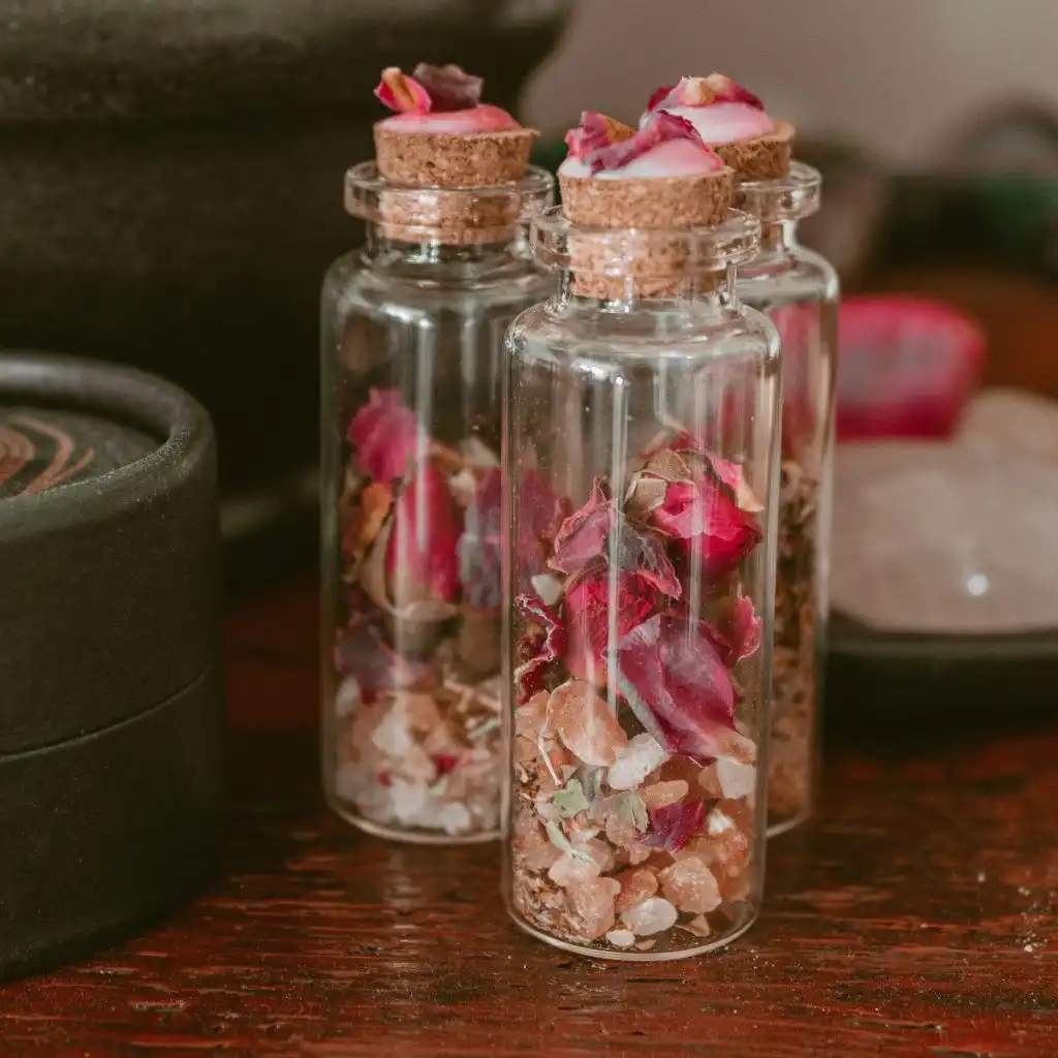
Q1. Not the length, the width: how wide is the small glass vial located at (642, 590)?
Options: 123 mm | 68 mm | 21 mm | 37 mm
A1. 21 mm

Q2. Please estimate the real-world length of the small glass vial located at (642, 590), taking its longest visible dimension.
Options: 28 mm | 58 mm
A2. 58 mm

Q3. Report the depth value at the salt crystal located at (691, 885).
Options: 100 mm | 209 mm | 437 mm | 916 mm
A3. 209 mm

